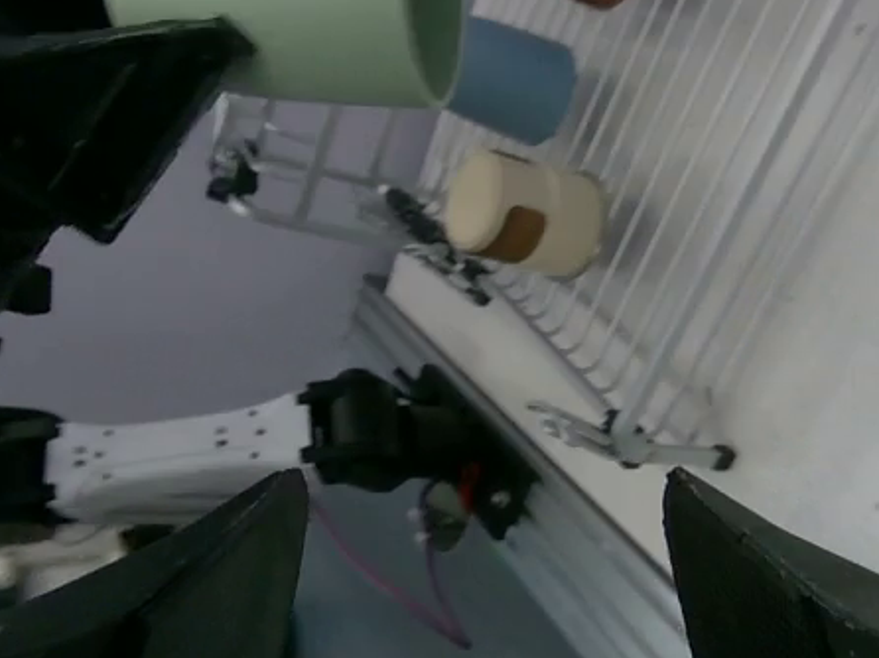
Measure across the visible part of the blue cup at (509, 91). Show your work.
True size: about 7.2 cm
Endpoints: (496, 133), (528, 31)
Size in the image = sqrt((528 - 496)^2 + (133 - 31)^2) = 107 px
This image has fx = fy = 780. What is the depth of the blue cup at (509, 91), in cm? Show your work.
Distance from the camera = focal length * true size / size in the image = 780 * 7.2 / 107 = 52.5 cm
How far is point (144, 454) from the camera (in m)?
0.572
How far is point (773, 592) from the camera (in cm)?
9.4
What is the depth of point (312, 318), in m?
0.899
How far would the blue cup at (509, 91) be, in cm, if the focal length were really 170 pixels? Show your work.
Distance from the camera = focal length * true size / size in the image = 170 * 7.2 / 107 = 11.4 cm
